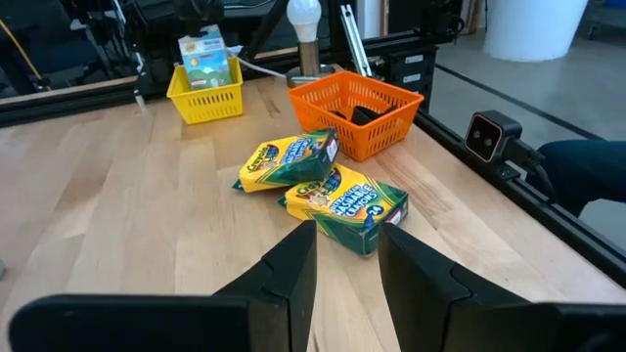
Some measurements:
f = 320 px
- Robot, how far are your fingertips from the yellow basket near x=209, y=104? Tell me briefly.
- From the fingertips, the distance to the yellow basket near x=209, y=104 comes to 444 millimetres.
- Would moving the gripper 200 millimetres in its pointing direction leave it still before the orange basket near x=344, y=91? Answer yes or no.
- Yes
